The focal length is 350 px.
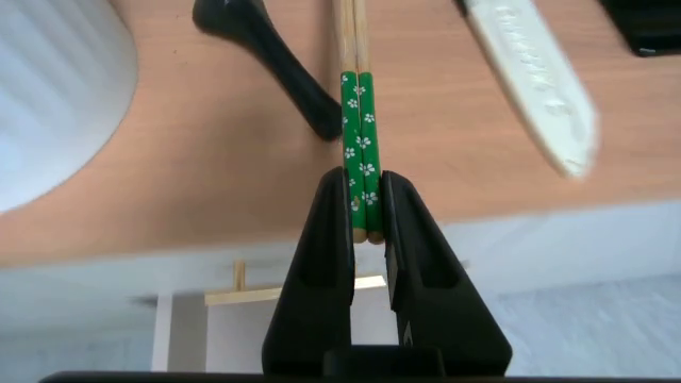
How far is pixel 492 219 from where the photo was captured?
20.1 cm

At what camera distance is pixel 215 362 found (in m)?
0.499

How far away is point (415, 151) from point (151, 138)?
16.2cm

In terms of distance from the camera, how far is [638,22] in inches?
11.20

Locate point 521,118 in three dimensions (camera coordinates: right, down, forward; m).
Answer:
(0.120, -0.047, 0.227)

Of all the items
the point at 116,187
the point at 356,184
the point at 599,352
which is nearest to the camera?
the point at 356,184

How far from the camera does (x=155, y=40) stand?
24.2 cm

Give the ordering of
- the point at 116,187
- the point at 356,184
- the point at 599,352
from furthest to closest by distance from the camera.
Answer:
the point at 599,352 → the point at 116,187 → the point at 356,184

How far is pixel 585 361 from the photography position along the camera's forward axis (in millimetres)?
840

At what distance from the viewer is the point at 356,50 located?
0.172 m

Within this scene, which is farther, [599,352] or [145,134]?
[599,352]

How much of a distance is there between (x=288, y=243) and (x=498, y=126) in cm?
15.3

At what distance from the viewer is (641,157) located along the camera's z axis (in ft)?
0.732

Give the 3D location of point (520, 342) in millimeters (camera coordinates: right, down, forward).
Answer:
(450, 373, 854)

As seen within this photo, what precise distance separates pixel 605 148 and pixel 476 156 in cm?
8.9

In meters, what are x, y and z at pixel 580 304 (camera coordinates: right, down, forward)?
(0.623, 0.293, 0.890)

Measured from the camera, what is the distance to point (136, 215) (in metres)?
0.191

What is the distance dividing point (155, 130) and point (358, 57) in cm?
13.3

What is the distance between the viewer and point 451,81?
0.246 metres

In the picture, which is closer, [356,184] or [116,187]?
[356,184]

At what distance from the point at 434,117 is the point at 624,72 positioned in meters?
0.160

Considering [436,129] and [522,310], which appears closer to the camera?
[436,129]

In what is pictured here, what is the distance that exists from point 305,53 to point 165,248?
0.168 m
